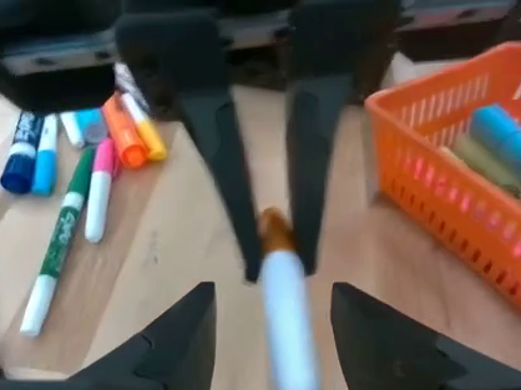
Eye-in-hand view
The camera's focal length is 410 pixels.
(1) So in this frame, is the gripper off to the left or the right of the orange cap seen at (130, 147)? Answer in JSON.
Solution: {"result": "right"}
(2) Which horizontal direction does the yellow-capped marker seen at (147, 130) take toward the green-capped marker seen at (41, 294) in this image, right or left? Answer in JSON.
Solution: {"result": "left"}
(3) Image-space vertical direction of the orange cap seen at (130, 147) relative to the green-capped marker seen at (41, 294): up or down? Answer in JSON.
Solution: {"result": "up"}
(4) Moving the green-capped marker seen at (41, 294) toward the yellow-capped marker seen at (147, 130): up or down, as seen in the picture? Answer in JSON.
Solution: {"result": "up"}
